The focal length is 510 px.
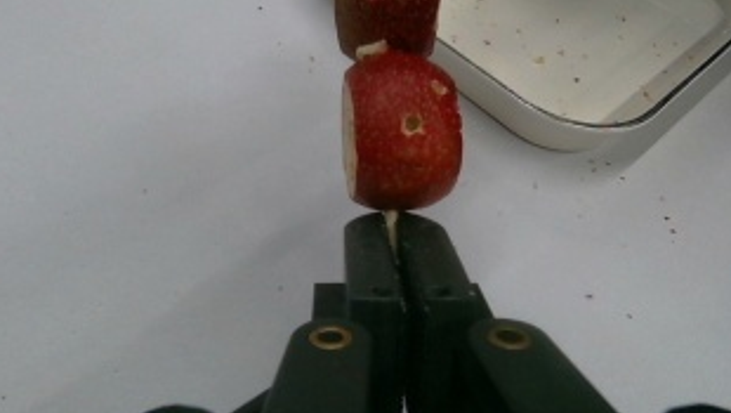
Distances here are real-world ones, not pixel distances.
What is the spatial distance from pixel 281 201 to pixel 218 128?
36mm

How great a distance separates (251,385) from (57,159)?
93 mm

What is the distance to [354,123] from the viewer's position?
83 millimetres

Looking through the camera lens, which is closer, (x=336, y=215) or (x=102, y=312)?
(x=102, y=312)

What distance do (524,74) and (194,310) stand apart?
141mm

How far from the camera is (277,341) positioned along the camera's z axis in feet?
0.418

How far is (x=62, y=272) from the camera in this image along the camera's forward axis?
0.131 m

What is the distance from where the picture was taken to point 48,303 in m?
0.126

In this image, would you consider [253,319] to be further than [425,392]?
Yes

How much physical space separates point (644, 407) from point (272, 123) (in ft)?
0.435

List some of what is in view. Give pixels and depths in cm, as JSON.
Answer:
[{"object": "tray", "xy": [710, 62], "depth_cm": 18.1}, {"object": "thin wooden skewer", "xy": [390, 220], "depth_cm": 9.2}]

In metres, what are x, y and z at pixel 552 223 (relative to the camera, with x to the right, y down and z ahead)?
(0.057, 0.005, 0.159)

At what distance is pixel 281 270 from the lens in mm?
139

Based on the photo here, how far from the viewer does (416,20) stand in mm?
88

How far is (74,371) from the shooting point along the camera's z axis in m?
0.117

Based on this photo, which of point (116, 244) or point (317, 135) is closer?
point (116, 244)

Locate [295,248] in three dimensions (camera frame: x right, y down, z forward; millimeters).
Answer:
(-20, 12, 143)

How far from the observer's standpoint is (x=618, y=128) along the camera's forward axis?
0.514 feet
